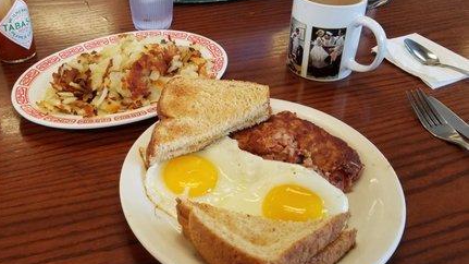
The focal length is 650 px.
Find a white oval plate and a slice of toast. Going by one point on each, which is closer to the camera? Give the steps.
White oval plate: at (53, 61), depth: about 70.6 cm
Slice of toast: at (204, 115), depth: about 57.9 cm
Depths: 57.9 < 70.6
Answer: slice of toast
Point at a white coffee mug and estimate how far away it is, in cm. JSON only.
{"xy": [330, 33], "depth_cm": 64.7}
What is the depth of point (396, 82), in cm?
67.2
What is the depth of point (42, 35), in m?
0.78
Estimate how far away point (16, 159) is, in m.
0.59
